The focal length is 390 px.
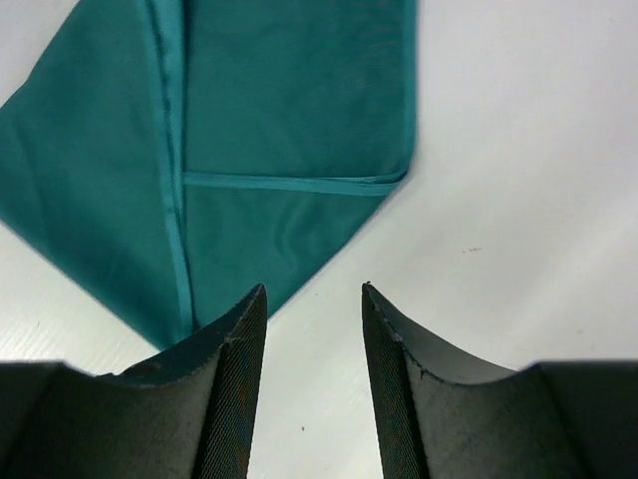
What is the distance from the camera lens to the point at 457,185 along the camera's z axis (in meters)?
0.271

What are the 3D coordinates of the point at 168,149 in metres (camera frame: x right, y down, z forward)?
(-0.102, -0.062, 0.266)

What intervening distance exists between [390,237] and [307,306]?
3.08 inches

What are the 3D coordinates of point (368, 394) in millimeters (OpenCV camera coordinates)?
(39, 118, 296)

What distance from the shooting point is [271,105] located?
10.31 inches

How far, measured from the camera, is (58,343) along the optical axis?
0.955 feet

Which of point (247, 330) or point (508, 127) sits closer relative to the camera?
point (247, 330)

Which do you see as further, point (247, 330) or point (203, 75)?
point (203, 75)

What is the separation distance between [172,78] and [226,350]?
229 millimetres

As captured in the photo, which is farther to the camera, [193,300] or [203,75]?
[193,300]

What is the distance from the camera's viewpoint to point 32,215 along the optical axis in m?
0.271

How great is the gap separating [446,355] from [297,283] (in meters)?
0.203

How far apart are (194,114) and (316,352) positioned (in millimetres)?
190

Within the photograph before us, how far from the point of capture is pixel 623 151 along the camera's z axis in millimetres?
268

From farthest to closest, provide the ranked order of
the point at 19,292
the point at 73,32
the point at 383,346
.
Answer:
the point at 19,292, the point at 73,32, the point at 383,346

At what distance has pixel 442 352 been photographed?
8.4 centimetres

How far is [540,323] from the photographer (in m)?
0.288

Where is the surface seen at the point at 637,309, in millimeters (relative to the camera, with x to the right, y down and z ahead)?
(238, 51, 286)

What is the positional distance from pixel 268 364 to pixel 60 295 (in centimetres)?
16.2

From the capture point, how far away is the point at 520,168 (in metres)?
0.270

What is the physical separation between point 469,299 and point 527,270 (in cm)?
4.7

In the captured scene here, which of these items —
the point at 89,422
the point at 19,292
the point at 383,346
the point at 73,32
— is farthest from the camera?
the point at 19,292

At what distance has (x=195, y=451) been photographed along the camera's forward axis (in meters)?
0.069
